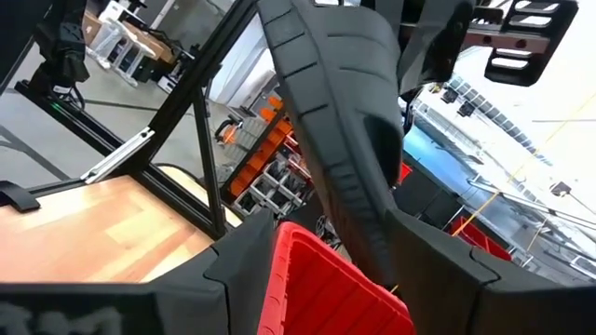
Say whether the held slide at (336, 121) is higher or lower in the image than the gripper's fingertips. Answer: In the image, the held slide at (336, 121) appears higher than the gripper's fingertips.
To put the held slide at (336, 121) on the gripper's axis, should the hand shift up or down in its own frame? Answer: In gripper coordinates, the vertical direction toward the held slide at (336, 121) is up.
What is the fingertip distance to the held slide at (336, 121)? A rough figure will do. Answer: The gap between the jaw tips and the held slide at (336, 121) is about 4 centimeters.
